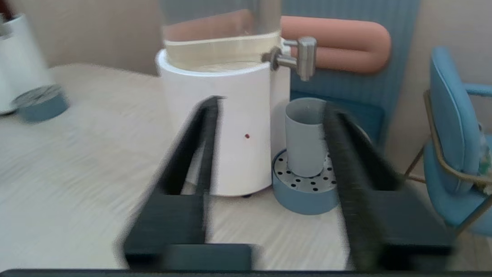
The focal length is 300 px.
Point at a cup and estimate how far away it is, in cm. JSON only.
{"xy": [303, 111], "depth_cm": 48.9}
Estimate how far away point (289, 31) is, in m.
1.34
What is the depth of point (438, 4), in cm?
107.2
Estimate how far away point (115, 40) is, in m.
1.41
